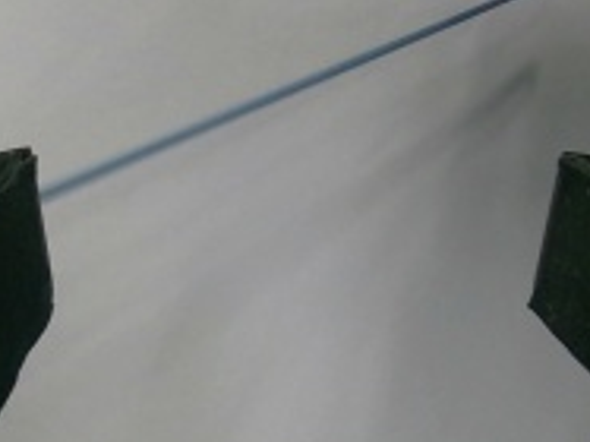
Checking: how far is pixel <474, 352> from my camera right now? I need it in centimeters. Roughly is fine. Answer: 27 centimeters
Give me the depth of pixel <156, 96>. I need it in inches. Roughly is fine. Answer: 14 inches
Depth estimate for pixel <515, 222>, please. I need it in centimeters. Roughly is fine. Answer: 31 centimeters
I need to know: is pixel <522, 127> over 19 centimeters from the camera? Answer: yes
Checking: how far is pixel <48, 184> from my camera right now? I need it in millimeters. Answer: 324 millimeters
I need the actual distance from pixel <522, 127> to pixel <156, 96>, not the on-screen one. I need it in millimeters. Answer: 187 millimeters
